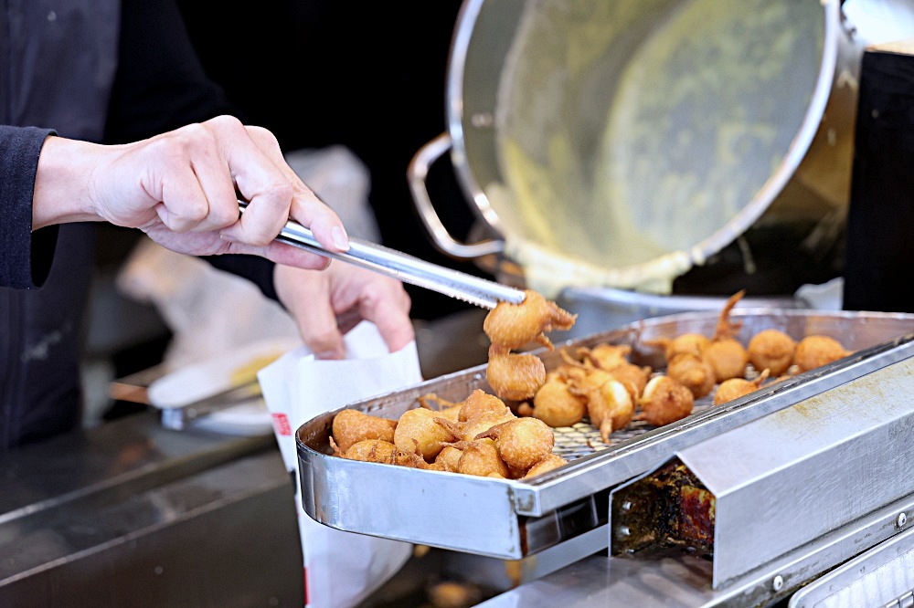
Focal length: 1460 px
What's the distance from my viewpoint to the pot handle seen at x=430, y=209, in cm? approx. 134.3 cm
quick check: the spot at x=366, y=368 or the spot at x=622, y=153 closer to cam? the spot at x=366, y=368
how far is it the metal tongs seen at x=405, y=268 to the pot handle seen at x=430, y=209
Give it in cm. approx. 48.1 cm
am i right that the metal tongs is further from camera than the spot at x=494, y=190 no
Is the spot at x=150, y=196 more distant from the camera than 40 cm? yes
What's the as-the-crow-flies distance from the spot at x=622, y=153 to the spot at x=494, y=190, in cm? approx. 13.5 cm
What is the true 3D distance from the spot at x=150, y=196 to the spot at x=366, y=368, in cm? approx. 21.4 cm
